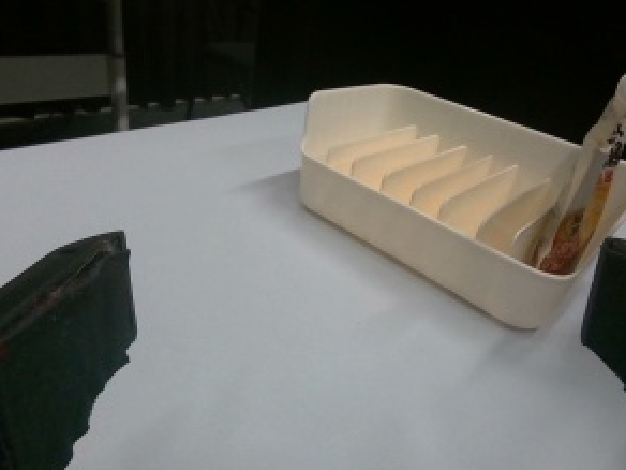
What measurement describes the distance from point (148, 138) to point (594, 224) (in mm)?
407

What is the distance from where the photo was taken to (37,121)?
2.037m

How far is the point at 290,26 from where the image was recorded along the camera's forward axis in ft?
4.858

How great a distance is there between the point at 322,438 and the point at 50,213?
254 millimetres

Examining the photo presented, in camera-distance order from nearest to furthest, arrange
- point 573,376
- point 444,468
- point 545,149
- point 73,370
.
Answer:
point 73,370 → point 444,468 → point 573,376 → point 545,149

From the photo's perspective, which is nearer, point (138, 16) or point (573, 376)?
point (573, 376)

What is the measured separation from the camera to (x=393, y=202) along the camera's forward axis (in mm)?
317

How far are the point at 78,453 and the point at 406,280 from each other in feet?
0.729

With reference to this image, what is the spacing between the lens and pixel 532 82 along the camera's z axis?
83.0 cm

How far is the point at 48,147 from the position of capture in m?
0.429

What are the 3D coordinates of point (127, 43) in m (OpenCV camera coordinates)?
(-0.881, -0.907, 2.208)

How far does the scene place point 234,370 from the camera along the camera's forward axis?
23.9 centimetres

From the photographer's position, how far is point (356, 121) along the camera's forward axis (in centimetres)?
41.9

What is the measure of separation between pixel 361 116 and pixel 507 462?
299 millimetres

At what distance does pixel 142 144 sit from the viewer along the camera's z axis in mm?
465

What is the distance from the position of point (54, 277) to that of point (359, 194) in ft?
0.918

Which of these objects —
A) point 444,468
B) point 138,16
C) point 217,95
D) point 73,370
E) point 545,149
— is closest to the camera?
point 73,370

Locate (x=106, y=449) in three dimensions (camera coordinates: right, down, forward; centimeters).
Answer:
(-8.6, 8.9, 19.3)

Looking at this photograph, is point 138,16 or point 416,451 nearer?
point 416,451

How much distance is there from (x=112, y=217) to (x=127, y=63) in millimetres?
2202

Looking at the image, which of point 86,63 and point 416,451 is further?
point 86,63

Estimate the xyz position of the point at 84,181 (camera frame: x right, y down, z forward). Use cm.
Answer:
(-18.7, -4.4, 38.2)

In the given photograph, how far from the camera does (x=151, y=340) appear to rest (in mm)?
248
